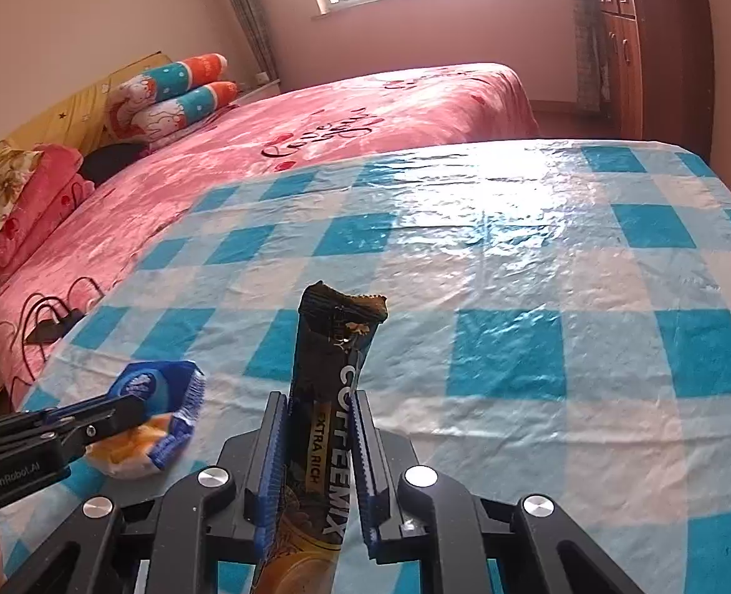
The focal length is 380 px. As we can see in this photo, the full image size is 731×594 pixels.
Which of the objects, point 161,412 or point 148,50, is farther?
point 148,50

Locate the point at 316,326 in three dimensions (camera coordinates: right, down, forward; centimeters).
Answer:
(-1.4, 0.8, 10.8)

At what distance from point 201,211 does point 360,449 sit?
42.5 cm

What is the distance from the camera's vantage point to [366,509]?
0.071m

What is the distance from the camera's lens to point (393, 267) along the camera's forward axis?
25.0cm

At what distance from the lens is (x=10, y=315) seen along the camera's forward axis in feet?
2.270

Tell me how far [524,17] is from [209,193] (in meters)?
2.280

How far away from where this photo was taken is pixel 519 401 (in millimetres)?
155

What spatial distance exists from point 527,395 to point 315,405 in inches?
3.96

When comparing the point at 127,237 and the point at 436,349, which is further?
the point at 127,237

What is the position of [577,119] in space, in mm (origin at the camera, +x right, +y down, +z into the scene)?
(1267, -1029, 1829)

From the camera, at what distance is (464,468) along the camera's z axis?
0.139m

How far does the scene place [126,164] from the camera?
1.593m

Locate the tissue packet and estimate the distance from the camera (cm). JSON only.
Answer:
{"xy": [158, 425], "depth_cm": 17.5}

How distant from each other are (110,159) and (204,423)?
77.09 inches

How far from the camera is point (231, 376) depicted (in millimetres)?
210

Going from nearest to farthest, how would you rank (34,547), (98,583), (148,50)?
(98,583), (34,547), (148,50)

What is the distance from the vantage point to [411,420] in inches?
6.41
